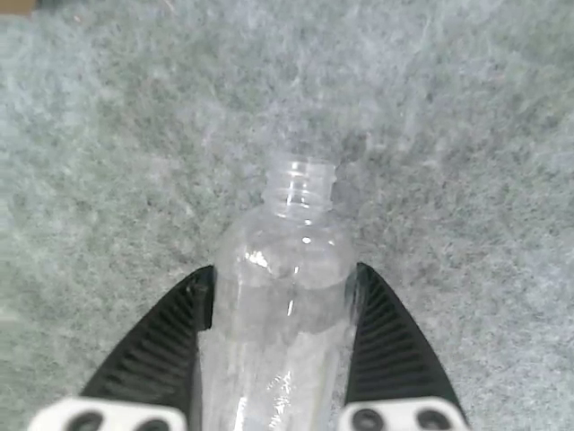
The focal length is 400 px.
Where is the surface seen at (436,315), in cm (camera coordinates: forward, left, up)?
(14.6, -5.1, -3.6)

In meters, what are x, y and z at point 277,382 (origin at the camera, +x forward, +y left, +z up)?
(0.142, 0.006, -0.058)

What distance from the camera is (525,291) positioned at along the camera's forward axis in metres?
0.143

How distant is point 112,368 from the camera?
8.5 cm

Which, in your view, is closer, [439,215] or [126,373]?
[126,373]

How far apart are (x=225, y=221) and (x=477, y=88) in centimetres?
8.4

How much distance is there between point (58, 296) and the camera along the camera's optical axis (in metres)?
0.139

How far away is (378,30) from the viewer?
109mm

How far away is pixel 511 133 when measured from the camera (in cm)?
12.1

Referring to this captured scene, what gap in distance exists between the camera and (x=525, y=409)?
16.5cm

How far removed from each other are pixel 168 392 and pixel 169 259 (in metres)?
0.059

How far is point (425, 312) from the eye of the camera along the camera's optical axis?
5.73 inches

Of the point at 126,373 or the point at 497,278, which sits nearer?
the point at 126,373

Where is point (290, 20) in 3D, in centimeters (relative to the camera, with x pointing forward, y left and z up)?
(10.8, 0.1, 5.2)

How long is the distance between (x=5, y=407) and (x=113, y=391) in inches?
4.67

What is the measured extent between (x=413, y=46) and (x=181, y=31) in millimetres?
63

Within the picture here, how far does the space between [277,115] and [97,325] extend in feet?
0.321

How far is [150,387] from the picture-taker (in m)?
0.083

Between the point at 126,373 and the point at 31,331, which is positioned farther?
the point at 31,331

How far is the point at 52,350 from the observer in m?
0.148

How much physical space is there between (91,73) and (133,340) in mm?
73
